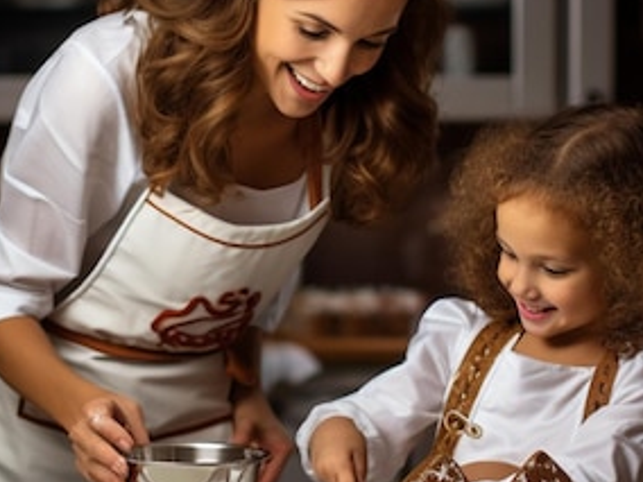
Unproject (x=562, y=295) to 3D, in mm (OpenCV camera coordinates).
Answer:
(225, 51, 1687)

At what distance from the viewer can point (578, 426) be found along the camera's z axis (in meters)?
1.72

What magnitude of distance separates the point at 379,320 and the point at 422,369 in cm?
160

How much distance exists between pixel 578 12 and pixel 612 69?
13 cm

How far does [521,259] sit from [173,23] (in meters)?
0.47

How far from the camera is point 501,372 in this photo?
1804 mm

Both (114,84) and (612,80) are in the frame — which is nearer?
(114,84)

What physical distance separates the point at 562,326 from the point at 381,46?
0.35 m

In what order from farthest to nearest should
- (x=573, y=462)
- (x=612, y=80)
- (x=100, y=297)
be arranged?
1. (x=612, y=80)
2. (x=100, y=297)
3. (x=573, y=462)

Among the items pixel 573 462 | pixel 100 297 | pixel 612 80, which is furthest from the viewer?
pixel 612 80

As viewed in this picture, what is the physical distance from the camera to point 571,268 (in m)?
1.68

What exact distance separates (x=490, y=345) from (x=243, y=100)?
371 mm

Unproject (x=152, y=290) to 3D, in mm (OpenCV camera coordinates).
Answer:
(-189, 56, 1997)

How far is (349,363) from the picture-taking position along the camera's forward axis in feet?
11.1

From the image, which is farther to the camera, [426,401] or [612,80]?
[612,80]

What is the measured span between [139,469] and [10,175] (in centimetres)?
49

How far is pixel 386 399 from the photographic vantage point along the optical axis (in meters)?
1.85

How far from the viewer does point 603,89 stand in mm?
3492

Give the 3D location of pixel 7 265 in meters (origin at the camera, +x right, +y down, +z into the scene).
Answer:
(-0.34, 0.03, 1.92)

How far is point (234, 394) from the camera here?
2.21 metres

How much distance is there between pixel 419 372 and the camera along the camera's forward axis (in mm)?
1876

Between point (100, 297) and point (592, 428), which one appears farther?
point (100, 297)

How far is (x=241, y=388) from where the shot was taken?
220 cm
